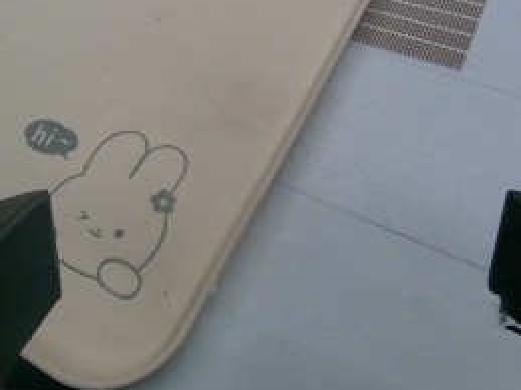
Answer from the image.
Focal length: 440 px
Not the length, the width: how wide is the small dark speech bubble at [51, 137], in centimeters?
1.8 cm
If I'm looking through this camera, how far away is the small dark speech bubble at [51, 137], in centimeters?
22.1 cm
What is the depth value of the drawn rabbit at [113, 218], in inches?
7.7 in
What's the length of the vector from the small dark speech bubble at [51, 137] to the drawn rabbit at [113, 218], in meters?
0.060 m
